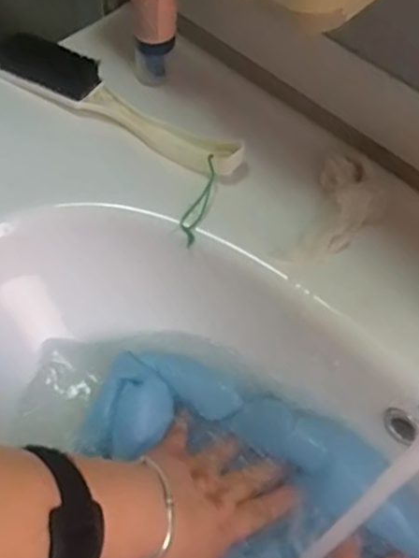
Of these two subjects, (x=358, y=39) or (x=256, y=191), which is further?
(x=256, y=191)

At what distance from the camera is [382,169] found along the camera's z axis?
46.2cm

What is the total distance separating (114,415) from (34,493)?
15.4cm

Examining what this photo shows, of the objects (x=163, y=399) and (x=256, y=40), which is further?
(x=256, y=40)

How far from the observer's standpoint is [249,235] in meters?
0.451

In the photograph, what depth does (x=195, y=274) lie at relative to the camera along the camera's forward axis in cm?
47.1

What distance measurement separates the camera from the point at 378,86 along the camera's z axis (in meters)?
0.524

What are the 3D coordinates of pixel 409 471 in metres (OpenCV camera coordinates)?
(0.099, 0.096, 0.326)

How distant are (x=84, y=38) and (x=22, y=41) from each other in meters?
0.077

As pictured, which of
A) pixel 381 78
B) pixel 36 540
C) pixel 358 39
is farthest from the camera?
pixel 381 78

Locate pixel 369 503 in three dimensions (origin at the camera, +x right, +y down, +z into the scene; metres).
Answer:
(0.085, 0.120, 0.349)

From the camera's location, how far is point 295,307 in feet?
1.443

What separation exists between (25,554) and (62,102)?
1.088 feet

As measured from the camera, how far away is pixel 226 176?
1.542ft

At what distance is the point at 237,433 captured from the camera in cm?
47.4

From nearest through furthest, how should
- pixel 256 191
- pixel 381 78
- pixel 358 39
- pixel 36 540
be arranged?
pixel 36 540
pixel 358 39
pixel 256 191
pixel 381 78

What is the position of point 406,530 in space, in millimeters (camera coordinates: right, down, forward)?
(131, 168, 437)

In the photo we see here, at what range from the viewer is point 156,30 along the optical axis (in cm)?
45.9

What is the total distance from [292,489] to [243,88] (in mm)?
316

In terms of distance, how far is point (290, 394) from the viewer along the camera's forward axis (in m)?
0.473

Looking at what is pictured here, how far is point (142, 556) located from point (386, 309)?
0.224m

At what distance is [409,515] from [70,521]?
0.789ft

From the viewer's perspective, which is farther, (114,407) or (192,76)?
(192,76)
